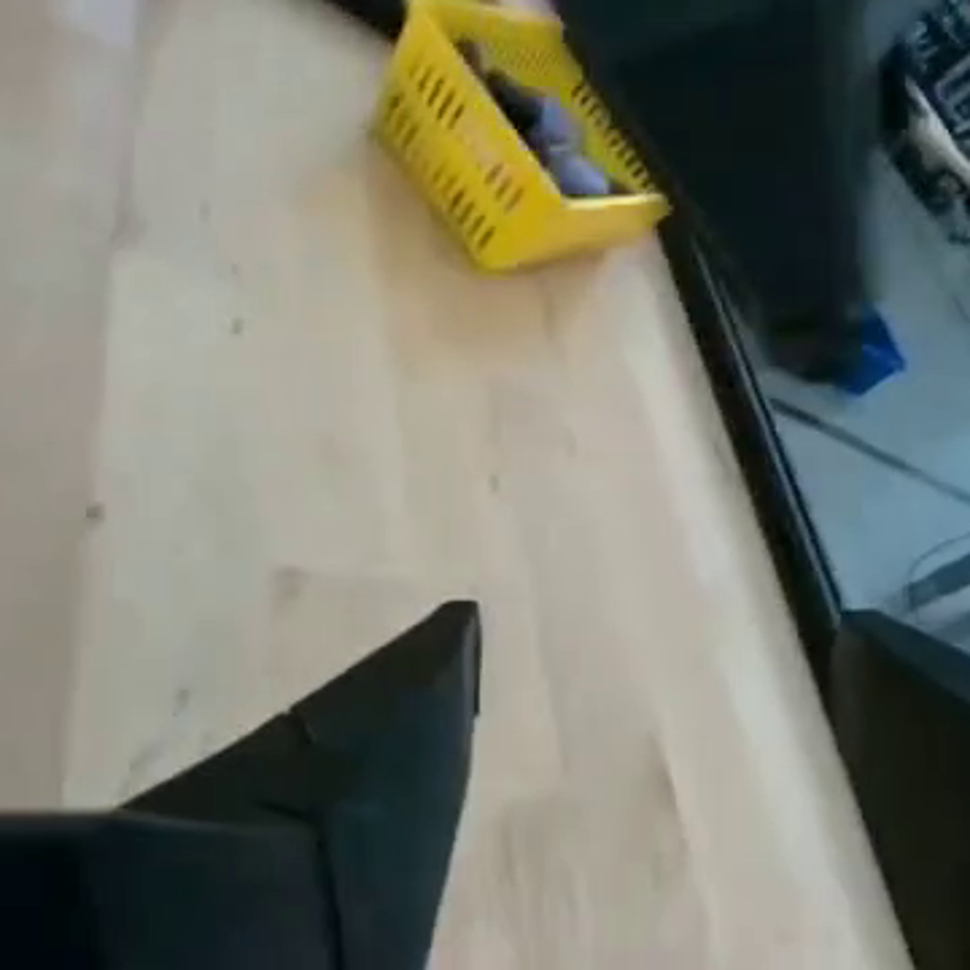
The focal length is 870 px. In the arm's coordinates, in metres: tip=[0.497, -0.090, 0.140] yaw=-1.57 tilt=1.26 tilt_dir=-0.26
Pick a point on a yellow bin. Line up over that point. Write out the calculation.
Yellow bin: pixel (443, 130)
Spot straight below the gripper: (217, 930)
Gap right in the image ≈ -0.016 m (measured in the arm's xy plane; from this camera angle, the point appears right of the landing spot)
Gap up in the image ≈ 0.296 m
Image right, in the arm's axes = (cos(yaw), sin(yaw)) = (cos(-1.57), sin(-1.57)) = (0.001, -1.000)
Image up, in the arm's axes = (-sin(yaw), cos(yaw)) = (1.000, 0.001)
Move = gap right × image right + gap up × image up = -0.016 × (0.001, -1.000) + 0.296 × (1.000, 0.001) = (0.296, 0.016) m
New position = tip + move = (0.497, -0.090) + (0.296, 0.016) = (0.793, -0.074) m
Distance to move = √(0.296² + 0.016²) = 0.296 m
Lined up to begin with (within 0.02 m)? 0.296 ≥ 0.02, so no
